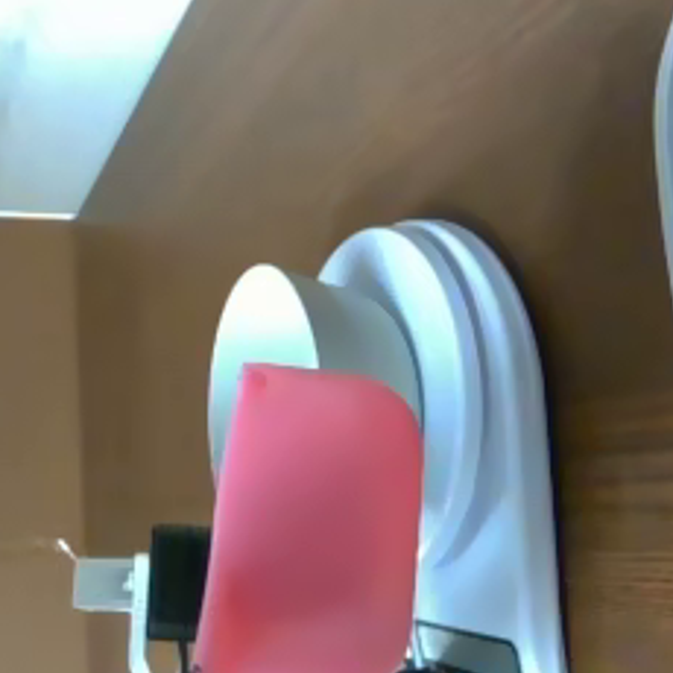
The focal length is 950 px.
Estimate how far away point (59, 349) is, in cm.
119.3
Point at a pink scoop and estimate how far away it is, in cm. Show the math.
Location: (308, 610)
Edges: (216, 524), (415, 553)
Apparent span = √((415 - 216)² + (553 - 524)²) = 201 px
Actual span ≈ 2.4 cm
Distance from the camera = focal length × actual span / apparent span = 950 × 2.4 / 201 = 11.3 cm
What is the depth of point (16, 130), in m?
0.97
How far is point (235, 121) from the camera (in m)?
0.65
